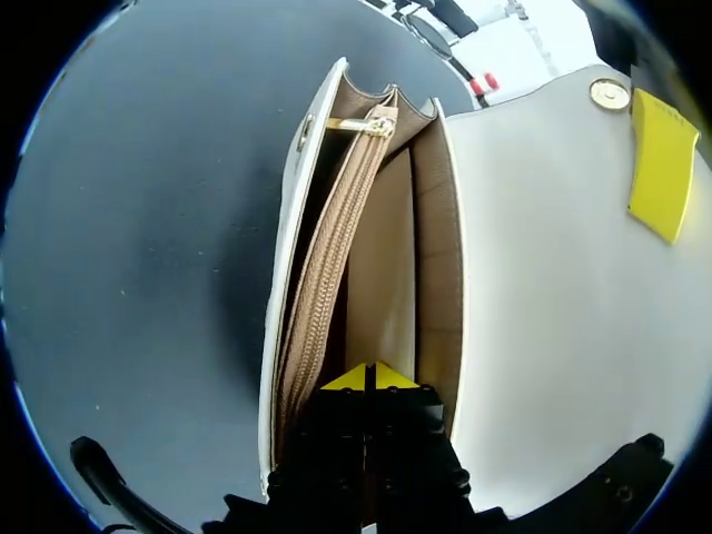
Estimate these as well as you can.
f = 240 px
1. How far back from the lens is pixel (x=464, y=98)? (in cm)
Roughly 38.9 cm.
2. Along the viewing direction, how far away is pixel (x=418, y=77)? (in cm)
Maybe 28.2 cm.
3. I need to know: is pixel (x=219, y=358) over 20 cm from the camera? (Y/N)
N
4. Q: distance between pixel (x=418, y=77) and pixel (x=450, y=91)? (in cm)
Roughly 11.1 cm in a straight line.
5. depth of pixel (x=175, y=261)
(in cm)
About 11.6 cm.
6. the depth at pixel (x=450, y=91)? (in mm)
I'd estimate 346 mm.
